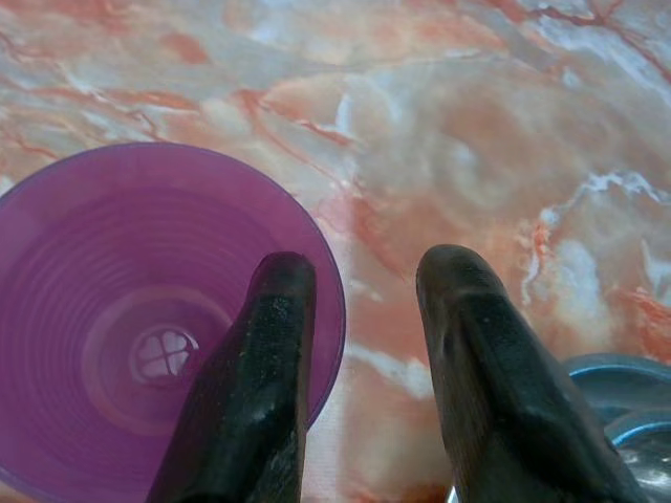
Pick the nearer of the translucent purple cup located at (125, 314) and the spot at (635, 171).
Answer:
The translucent purple cup located at (125, 314)
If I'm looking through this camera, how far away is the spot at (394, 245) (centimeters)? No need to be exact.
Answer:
21 cm
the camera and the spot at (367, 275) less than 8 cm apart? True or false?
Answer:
False
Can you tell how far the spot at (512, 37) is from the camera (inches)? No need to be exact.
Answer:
13 in
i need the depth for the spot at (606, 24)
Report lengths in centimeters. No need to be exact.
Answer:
38 cm
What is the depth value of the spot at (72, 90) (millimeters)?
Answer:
198 mm
